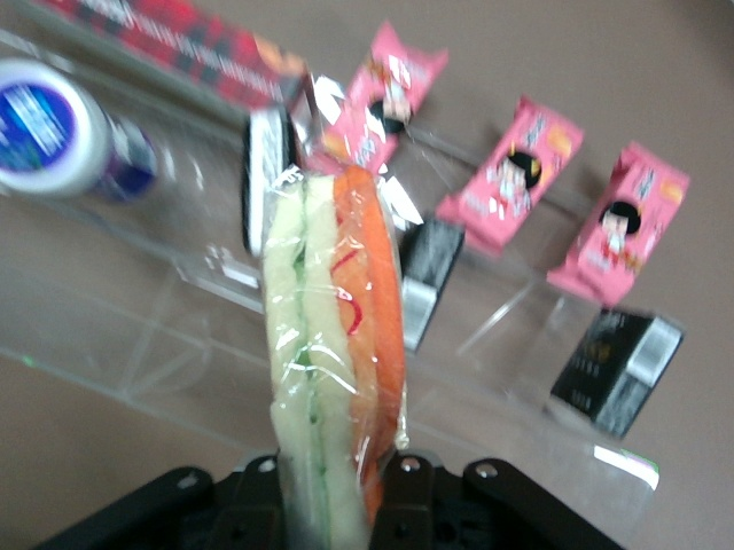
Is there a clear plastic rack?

Yes, there is

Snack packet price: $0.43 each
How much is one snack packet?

One snack packet costs $0.43.

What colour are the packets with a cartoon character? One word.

Pink

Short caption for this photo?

Gripper with wrapped food over snack display

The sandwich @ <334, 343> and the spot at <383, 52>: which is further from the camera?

the spot at <383, 52>

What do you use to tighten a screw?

A screwdriver

